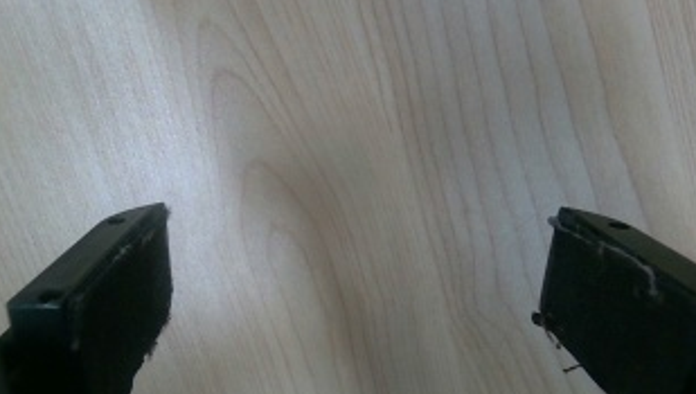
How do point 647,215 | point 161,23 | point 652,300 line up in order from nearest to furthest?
point 652,300
point 161,23
point 647,215

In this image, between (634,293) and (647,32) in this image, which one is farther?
(647,32)

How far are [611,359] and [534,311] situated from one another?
85 mm

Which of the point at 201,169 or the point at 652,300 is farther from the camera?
the point at 201,169

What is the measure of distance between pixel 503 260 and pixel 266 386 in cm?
9.0

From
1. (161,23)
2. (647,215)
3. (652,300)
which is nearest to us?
(652,300)

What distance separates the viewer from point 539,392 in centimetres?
17.2

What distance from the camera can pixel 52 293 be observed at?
0.062 metres

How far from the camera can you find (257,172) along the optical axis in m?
0.153

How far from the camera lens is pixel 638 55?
0.160 meters

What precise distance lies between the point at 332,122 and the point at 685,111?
0.366 ft

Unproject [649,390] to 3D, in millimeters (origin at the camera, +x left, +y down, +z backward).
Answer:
(-46, 29, -77)

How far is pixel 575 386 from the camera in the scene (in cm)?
17.3

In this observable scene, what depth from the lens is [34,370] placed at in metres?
0.061

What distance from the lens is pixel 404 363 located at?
166mm

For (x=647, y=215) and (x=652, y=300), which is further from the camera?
(x=647, y=215)

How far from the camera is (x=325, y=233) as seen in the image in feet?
0.517

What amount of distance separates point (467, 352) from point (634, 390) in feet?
0.297

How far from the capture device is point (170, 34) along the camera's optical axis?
0.475ft

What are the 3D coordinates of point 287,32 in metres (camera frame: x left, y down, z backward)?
(0.019, -0.050, -0.148)

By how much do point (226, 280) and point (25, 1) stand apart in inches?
4.10

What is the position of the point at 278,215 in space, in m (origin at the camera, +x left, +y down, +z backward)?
(0.023, 0.006, -0.155)

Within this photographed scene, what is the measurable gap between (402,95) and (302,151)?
0.115 feet
